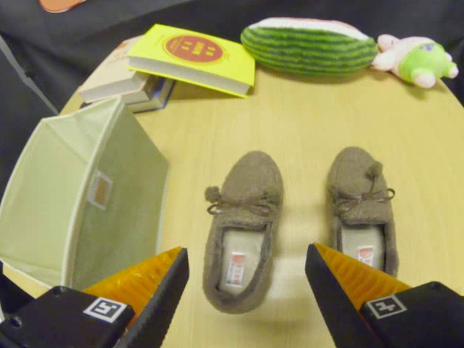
Suppose a sheet of paper hides the photo's left half. Would most of the green striped plush toy be hidden?
No.

Suppose each object is pasted where the other one was. Is the yellow book now to the right or left of the green striped plush toy?
Right.

If the only one of the brown fuzzy shoe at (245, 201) and the yellow book left unmoved is the one nearest the lens, is the yellow book left unmoved?
No.

